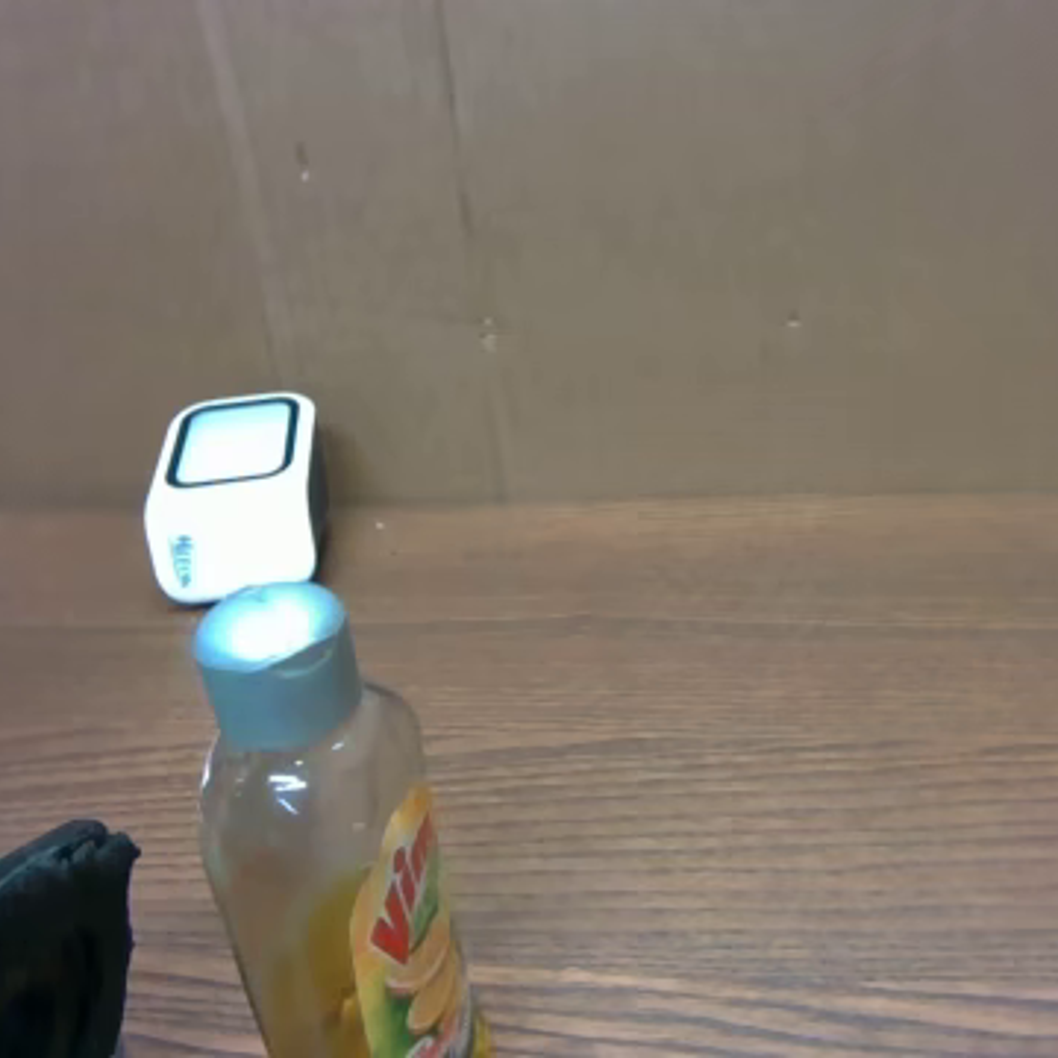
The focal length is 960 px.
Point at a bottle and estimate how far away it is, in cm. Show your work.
Location: (321, 850)
Edges: (203, 860), (430, 808)
Size in the image = √((430 − 203)² + (860 − 808)²) = 233 px
Physical size ≈ 4.9 cm
Depth = focal length × physical size ÷ size in the image = 960 × 4.9 ÷ 233 = 20.2 cm
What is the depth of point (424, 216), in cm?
58.6
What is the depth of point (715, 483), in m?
0.639
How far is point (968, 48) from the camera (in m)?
0.510
